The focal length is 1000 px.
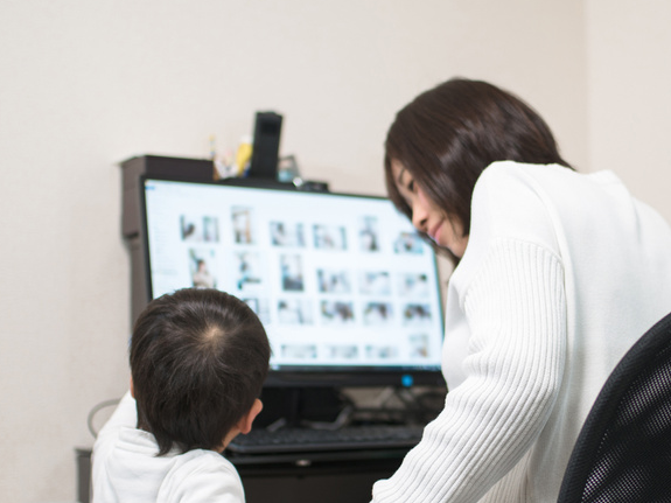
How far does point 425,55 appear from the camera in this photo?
8.04ft

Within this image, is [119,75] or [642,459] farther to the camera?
[119,75]

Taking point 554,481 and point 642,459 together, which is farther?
point 554,481

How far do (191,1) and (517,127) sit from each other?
39.3 inches

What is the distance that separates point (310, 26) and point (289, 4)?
2.6 inches

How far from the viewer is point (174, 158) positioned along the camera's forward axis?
1950 mm

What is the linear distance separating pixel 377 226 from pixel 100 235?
54 cm

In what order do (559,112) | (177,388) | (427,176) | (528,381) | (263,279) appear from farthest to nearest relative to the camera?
(559,112) > (263,279) > (427,176) > (177,388) > (528,381)

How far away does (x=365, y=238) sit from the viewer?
6.81ft

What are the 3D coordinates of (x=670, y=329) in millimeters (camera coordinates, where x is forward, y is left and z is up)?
(821, -283, -66)

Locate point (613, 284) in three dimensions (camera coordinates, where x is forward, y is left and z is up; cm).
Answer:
(114, -32, -4)

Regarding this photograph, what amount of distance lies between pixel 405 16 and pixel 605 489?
1.78m

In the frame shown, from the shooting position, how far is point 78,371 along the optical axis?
199 centimetres

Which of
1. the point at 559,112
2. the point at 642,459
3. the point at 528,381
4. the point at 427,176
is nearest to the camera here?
the point at 642,459

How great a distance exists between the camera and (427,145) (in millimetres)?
1455

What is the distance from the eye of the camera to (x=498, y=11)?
2.58m

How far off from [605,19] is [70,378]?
162 cm

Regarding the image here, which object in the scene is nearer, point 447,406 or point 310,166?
point 447,406

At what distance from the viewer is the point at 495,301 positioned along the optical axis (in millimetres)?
1049

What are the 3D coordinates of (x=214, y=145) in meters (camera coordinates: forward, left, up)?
(2.09, 0.24, 0.21)

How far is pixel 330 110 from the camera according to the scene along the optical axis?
231 cm

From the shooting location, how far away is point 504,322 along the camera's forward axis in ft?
3.36

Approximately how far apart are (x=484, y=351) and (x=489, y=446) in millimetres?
97
